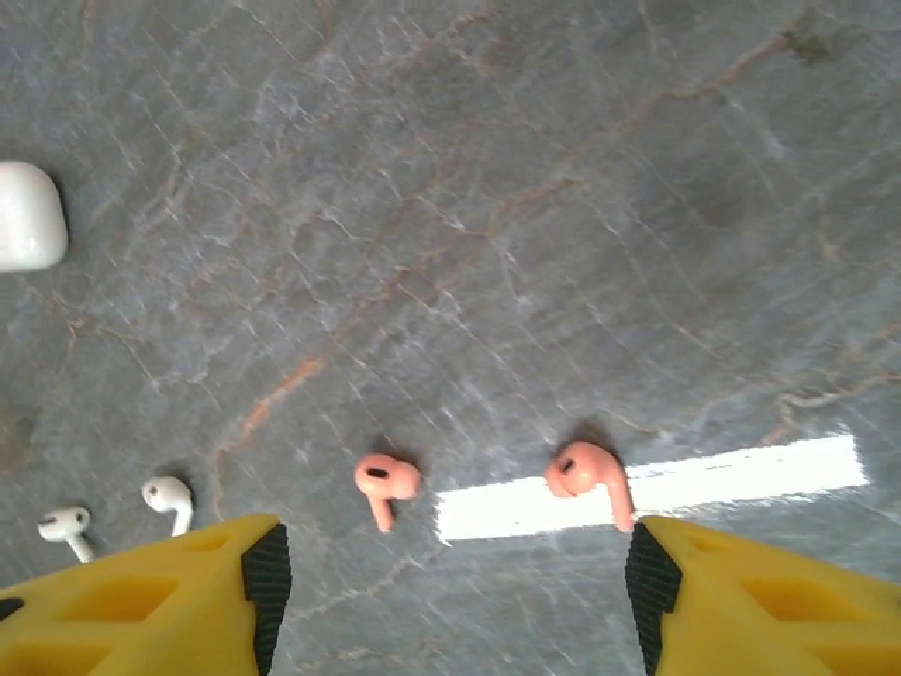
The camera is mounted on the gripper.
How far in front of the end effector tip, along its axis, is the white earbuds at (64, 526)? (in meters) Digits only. 0.133
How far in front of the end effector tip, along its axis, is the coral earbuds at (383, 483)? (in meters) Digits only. 0.082
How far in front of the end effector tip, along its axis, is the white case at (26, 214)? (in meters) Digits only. 0.153
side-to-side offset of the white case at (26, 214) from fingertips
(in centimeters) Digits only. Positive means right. -17.7
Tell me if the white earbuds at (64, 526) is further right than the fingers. no
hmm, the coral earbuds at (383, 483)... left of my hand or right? left
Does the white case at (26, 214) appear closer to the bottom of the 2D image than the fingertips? no
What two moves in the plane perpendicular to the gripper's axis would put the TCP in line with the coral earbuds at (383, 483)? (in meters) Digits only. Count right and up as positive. -0.026, -0.059
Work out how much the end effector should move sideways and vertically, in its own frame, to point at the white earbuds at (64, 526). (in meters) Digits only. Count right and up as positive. -0.196, -0.132
